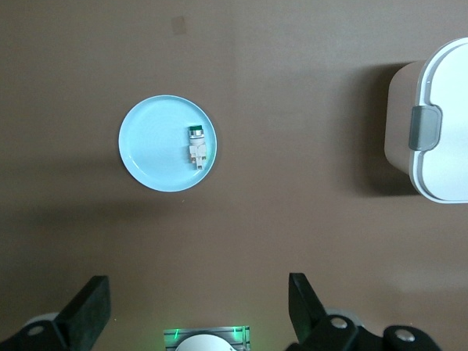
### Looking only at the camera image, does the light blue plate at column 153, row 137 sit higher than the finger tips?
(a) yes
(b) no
a

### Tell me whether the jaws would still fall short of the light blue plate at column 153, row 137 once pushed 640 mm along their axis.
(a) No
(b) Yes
a

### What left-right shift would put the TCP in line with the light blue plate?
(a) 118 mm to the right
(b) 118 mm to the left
b

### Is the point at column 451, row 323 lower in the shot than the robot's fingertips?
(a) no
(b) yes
b

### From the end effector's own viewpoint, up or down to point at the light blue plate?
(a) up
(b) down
a

